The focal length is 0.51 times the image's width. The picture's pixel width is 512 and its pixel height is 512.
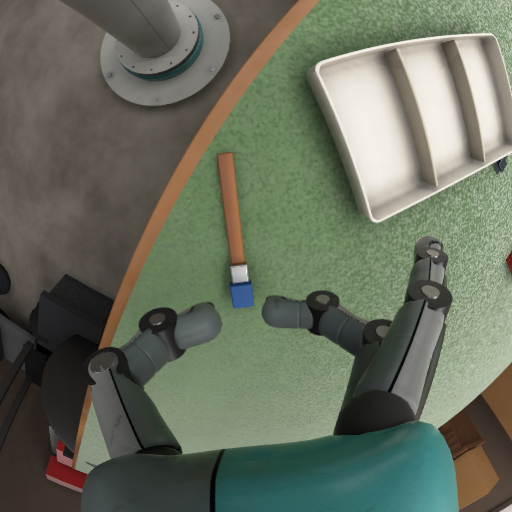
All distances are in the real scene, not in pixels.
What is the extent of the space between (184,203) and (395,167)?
209 mm

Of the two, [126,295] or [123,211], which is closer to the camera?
[126,295]

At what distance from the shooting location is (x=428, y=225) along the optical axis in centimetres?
26.6

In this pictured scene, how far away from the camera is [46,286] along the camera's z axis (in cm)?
107.5

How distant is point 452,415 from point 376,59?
1.106m

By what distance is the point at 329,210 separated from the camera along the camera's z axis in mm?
246

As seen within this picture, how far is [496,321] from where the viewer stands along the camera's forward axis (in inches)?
15.70

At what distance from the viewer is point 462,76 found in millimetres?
164

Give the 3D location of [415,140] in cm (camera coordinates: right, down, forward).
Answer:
(15.8, -11.5, 20.8)

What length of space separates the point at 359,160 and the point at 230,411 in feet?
1.378

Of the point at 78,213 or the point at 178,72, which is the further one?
the point at 78,213

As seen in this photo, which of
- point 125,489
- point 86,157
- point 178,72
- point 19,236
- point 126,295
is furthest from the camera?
point 19,236

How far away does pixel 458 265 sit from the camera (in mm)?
302

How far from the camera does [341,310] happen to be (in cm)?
9.2

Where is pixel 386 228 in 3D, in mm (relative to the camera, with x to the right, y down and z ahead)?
(143, -30, 262)

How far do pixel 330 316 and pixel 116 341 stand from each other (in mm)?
308

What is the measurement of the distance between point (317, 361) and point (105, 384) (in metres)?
0.335

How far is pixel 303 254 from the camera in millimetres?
266

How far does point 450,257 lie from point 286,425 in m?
0.420

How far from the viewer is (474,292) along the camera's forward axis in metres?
0.336

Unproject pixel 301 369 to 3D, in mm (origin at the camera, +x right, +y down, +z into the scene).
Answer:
(66, 166, 354)

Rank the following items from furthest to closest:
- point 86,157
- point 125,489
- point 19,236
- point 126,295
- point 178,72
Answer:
point 19,236 > point 86,157 > point 178,72 > point 126,295 > point 125,489

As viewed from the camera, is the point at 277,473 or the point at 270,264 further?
the point at 270,264
